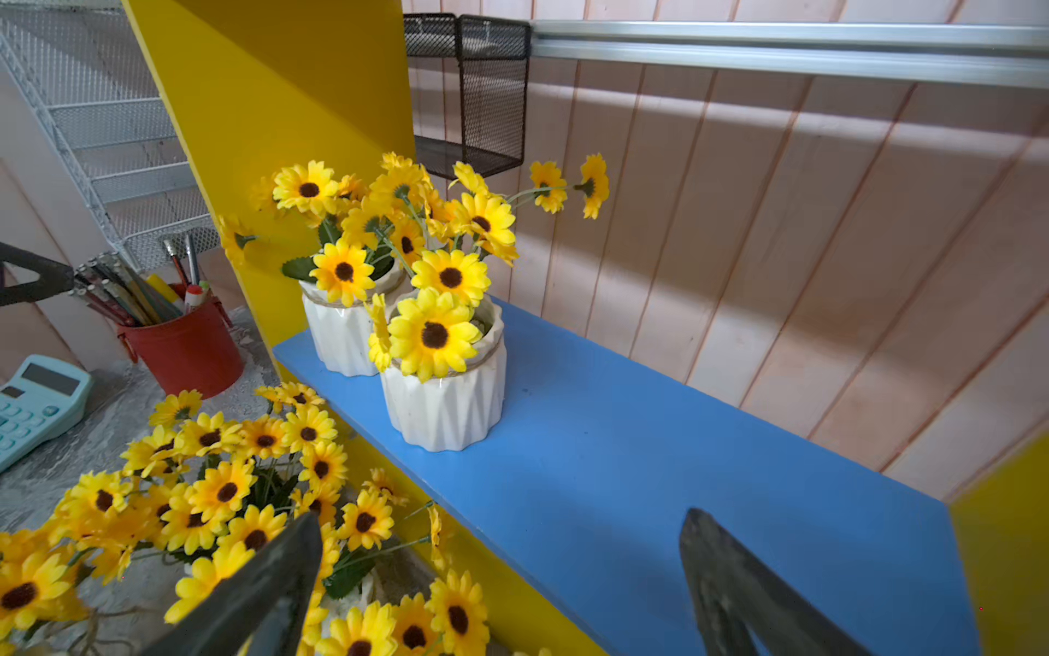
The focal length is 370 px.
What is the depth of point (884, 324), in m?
0.349
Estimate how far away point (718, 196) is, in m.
0.395
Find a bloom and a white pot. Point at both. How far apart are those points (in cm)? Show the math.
Bloom: pixel (435, 333), depth ≈ 15.7 cm
White pot: pixel (446, 413), depth ≈ 24.1 cm
Difference across the image ≈ 5.2 cm
Depth difference = 24.1 - 15.7 = 8.4 cm
Distance = sqrt(difference across the image^2 + depth difference^2) = sqrt(5.2^2 + 8.4^2) = 9.9 cm
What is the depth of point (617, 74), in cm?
41.0
